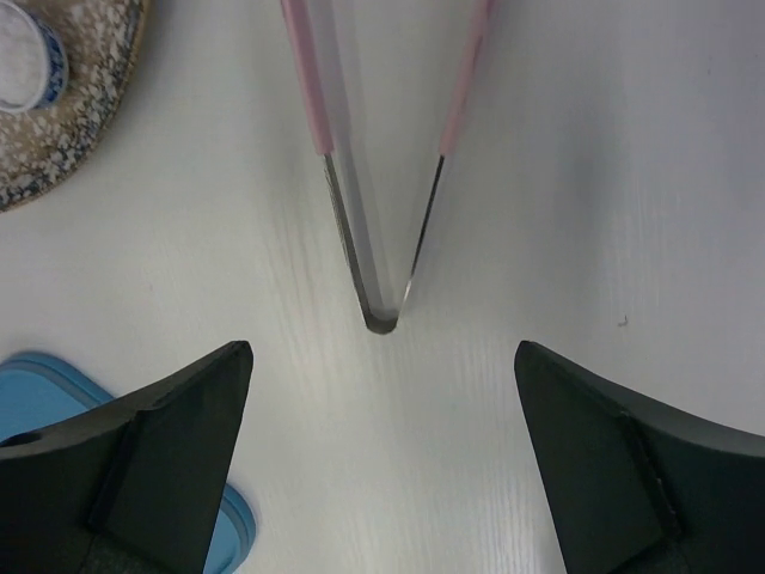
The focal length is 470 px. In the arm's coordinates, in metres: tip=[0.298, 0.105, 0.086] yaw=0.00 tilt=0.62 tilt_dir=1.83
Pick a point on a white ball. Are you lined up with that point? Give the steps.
White ball: at (22, 54)
Where the gripper would land if lowered straight down: (413, 289)
Error right in the picture ≈ -0.150 m
Error up in the picture ≈ 0.101 m
Picture right, in the arm's axes = (cos(yaw), sin(yaw)) = (cos(0.00), sin(0.00)) = (1.000, 0.000)
Picture up, in the arm's axes = (-sin(yaw), cos(yaw)) = (0.000, 1.000)
Move = error right · picture right + error up · picture up = -0.150 · (1.000, 0.000) + 0.101 · (0.000, 1.000) = (-0.150, 0.101) m
Goal = tip + move = (0.298, 0.105) + (-0.150, 0.101) = (0.148, 0.206) m
Length of the move = √((-0.150)² + 0.101²) = 0.181 m
Lined up (within 0.02 m)? 0.181 ≥ 0.02, so no
